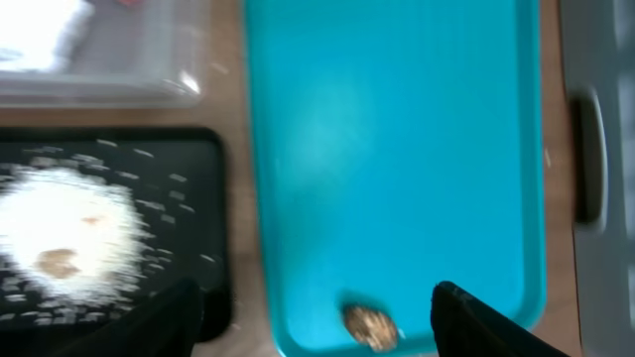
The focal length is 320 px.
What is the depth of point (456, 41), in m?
0.341
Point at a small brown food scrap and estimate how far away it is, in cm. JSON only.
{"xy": [54, 264], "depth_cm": 28.4}
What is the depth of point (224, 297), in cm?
31.4
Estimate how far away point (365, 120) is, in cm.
32.9
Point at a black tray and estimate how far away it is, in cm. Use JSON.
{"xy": [184, 149], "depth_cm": 30.0}
